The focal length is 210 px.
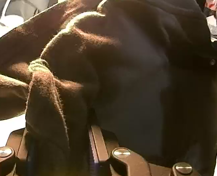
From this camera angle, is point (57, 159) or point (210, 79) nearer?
point (57, 159)

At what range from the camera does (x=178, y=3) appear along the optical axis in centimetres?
14.3

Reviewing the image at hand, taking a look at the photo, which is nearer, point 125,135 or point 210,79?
point 125,135

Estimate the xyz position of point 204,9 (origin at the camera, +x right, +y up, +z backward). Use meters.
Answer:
(0.417, 0.305, -0.742)

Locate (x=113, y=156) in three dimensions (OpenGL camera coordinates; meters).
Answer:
(0.003, -0.028, -0.079)

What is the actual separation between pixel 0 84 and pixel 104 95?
60mm

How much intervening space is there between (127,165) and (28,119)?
4.7cm

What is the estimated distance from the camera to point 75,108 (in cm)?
9.9

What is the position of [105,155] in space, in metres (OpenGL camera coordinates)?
(0.000, -0.028, -0.081)

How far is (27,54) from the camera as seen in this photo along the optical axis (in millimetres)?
117

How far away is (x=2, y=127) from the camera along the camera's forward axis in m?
0.26

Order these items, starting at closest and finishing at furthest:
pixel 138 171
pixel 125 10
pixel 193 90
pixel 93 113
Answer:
pixel 138 171, pixel 93 113, pixel 125 10, pixel 193 90

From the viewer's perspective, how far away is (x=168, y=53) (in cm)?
14.5

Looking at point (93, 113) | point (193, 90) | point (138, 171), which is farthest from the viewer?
point (193, 90)

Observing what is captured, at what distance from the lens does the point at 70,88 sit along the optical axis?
0.10m

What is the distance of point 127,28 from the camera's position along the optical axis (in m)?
0.13

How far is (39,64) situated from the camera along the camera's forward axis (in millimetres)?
99

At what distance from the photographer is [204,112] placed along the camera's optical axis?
159 mm

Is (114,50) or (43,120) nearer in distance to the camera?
(43,120)

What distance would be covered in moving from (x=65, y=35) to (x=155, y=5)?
6.9 cm

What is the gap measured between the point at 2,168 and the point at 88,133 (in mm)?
43

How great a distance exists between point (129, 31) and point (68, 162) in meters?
0.09
